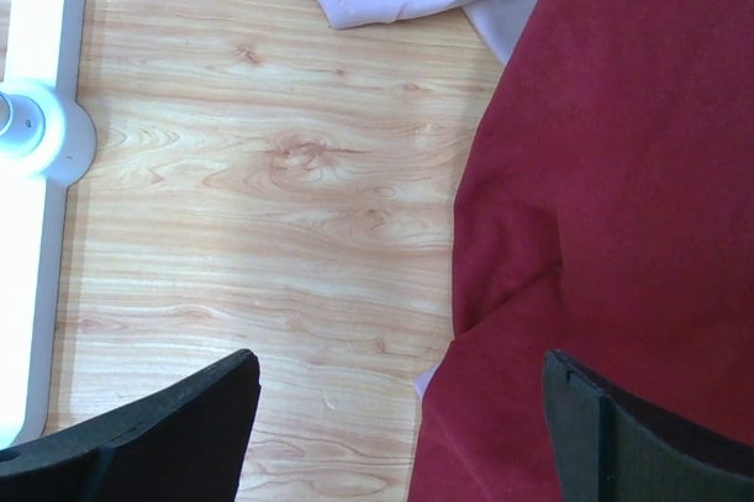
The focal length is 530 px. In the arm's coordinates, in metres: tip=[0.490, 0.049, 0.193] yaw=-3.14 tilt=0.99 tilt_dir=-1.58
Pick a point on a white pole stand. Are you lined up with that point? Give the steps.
White pole stand: pixel (38, 153)
Spot straight below the gripper: (405, 360)
Error right in the image ~ -0.204 m
Error up in the image ~ 0.112 m
Image right, in the arm's axes = (cos(yaw), sin(yaw)) = (cos(-3.14), sin(-3.14)) = (-1.000, -0.002)
Image up, in the arm's axes = (-sin(yaw), cos(yaw)) = (0.002, -1.000)
Move = error right * image right + error up * image up = -0.204 * (-1.000, -0.002) + 0.112 * (0.002, -1.000) = (0.204, -0.112) m
Target = tip + move = (0.490, 0.049) + (0.204, -0.112) = (0.694, -0.063) m
Length of the move = sqrt(0.204**2 + (-0.112)**2) = 0.233 m
Lined up (within 0.02 m)? 0.233 >= 0.02, so no
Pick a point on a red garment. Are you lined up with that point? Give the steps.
Red garment: pixel (704, 206)
Spot straight below the gripper: (405, 360)
Error right in the image ~ 0.095 m
Error up in the image ~ 0.050 m
Image right, in the arm's axes = (cos(yaw), sin(yaw)) = (cos(-3.14), sin(-3.14)) = (-1.000, -0.002)
Image up, in the arm's axes = (-sin(yaw), cos(yaw)) = (0.002, -1.000)
Move = error right * image right + error up * image up = 0.095 * (-1.000, -0.002) + 0.050 * (0.002, -1.000) = (-0.095, -0.050) m
Target = tip + move = (0.490, 0.049) + (-0.095, -0.050) = (0.395, -0.001) m
Length of the move = sqrt((-0.095)**2 + (-0.050)**2) = 0.107 m
Lined up (within 0.02 m)? 0.107 >= 0.02, so no
